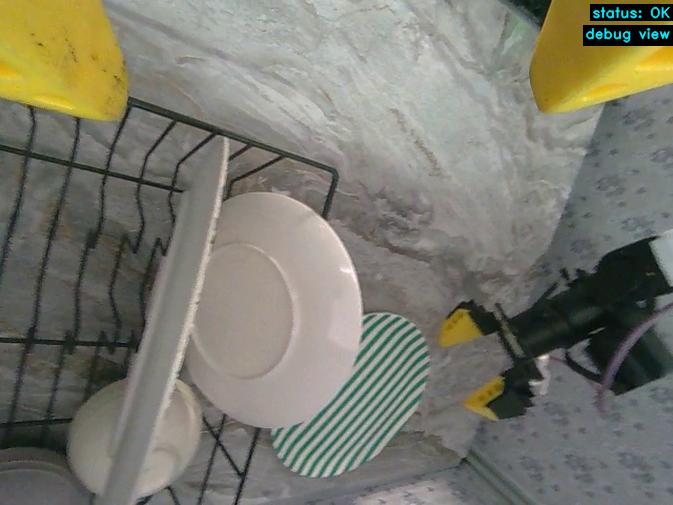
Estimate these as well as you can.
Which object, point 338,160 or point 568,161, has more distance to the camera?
Point 568,161

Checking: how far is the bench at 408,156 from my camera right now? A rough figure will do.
50 cm

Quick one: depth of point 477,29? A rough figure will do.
49 cm

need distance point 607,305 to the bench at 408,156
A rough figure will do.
28 cm

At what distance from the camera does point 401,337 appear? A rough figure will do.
58 cm

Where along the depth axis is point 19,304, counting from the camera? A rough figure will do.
34 cm

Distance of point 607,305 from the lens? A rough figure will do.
44 cm

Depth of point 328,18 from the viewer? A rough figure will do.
40 cm

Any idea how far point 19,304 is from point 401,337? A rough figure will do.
44 cm

